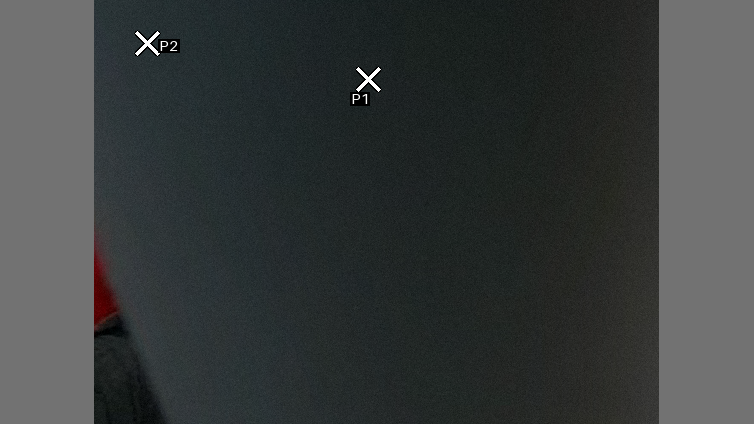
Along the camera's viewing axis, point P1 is 4 centimeters out.
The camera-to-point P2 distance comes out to 4 centimeters.
